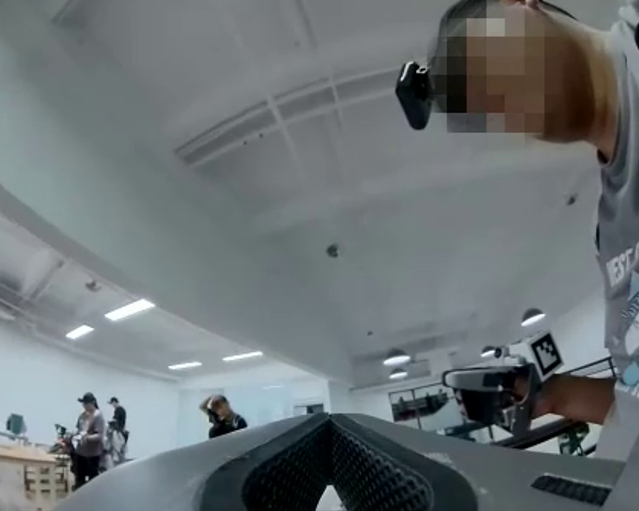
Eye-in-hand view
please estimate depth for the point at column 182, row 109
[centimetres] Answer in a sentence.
In camera coordinates, the point at column 182, row 109 has a depth of 174 centimeters.
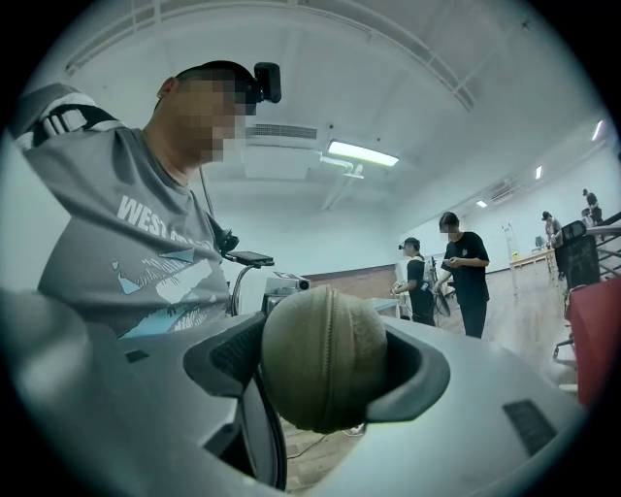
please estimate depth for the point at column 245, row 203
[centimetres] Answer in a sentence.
In camera coordinates, the point at column 245, row 203 has a depth of 295 centimeters.
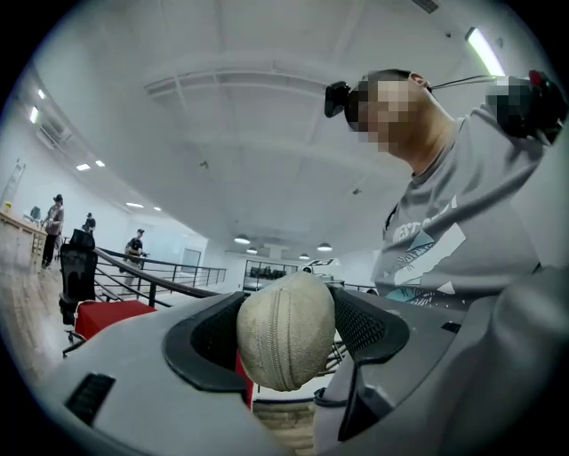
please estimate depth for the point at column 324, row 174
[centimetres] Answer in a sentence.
In camera coordinates, the point at column 324, row 174 has a depth of 331 centimeters.
